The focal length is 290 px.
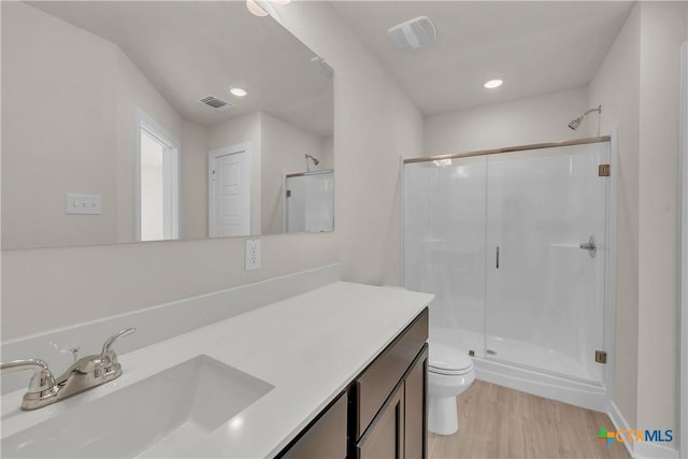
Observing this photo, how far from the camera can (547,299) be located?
2.26m

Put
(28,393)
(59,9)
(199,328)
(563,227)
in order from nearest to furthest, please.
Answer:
1. (28,393)
2. (59,9)
3. (199,328)
4. (563,227)

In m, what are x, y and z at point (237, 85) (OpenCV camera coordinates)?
(-0.41, -0.55, 1.11)

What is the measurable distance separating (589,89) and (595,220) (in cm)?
132

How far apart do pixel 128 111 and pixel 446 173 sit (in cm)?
235

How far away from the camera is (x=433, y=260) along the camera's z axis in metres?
2.67

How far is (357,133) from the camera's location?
1.86 metres

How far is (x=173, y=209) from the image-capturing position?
0.90 m

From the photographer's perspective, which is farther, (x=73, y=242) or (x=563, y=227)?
(x=563, y=227)

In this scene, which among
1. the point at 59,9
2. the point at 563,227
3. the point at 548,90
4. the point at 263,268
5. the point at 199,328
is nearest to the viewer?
the point at 59,9

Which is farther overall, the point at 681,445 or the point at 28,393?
the point at 681,445

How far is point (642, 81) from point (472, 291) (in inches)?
67.5

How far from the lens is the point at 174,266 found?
0.88 meters

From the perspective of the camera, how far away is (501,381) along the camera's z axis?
2.20m

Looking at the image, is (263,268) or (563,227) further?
(563,227)

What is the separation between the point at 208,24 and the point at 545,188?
242 centimetres

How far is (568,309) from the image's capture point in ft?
7.13

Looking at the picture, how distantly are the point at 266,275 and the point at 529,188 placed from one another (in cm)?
217

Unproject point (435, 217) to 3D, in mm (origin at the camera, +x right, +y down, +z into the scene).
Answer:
(841, -108, 2645)

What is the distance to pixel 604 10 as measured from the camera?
1669mm

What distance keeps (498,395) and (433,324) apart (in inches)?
28.8

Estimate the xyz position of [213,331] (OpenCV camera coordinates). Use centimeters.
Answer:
(-40, 31, 89)

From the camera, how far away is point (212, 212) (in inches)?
40.3
